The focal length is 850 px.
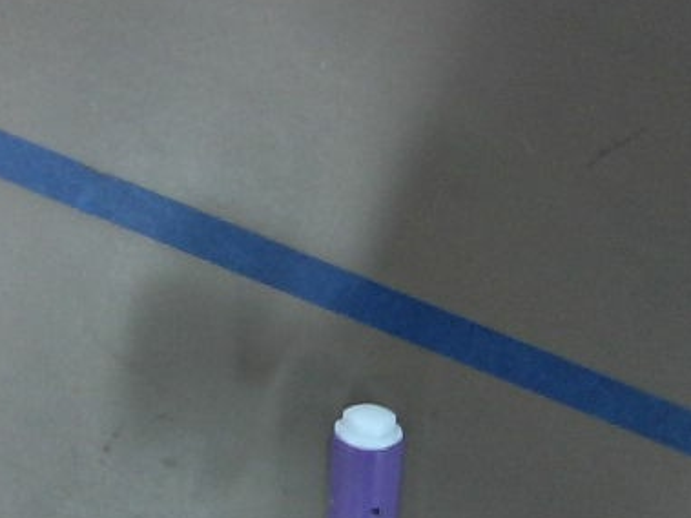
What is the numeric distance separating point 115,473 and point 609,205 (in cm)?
12.8

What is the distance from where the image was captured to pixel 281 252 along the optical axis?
0.612 feet

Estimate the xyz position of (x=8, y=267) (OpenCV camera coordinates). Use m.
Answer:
(-0.076, 0.002, 0.186)

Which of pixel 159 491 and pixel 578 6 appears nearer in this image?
pixel 578 6

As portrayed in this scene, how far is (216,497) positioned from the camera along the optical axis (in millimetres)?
198

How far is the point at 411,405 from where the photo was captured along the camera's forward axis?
0.194 meters

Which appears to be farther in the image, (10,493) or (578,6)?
(10,493)

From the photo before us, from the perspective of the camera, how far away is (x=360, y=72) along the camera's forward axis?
179 millimetres

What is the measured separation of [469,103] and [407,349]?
0.056m

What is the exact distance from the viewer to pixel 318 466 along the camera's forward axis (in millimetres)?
197

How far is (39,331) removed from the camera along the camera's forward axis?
19.0 cm

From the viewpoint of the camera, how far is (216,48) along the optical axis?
178 mm

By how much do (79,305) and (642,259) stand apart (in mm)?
125

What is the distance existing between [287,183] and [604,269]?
0.072 meters

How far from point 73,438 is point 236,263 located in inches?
2.27

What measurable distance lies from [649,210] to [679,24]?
0.126 ft

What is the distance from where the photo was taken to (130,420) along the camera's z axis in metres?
0.194

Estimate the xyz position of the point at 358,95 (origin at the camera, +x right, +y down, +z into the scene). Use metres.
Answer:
(0.003, -0.034, 0.180)

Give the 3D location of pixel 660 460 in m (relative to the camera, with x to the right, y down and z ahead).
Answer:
(0.073, 0.047, 0.198)

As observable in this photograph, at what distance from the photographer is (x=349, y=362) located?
0.630ft
